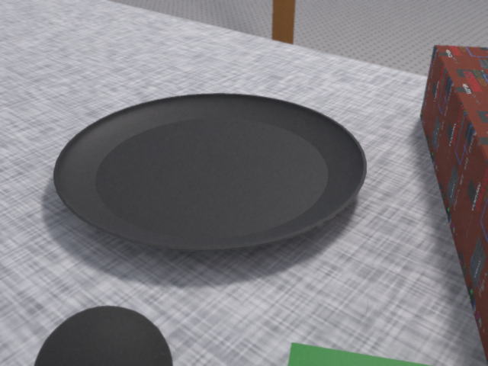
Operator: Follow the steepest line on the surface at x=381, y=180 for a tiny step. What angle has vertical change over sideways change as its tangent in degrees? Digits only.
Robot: 0
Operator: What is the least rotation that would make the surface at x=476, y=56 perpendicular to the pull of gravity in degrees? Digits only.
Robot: 0
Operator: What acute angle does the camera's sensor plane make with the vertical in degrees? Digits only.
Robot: 32
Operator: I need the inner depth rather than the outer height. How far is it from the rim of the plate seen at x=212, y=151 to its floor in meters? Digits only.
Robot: 0.01
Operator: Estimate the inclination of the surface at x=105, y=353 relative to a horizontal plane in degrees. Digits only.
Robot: 23
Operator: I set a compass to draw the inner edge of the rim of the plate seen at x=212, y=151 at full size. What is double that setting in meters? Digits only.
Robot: 0.17
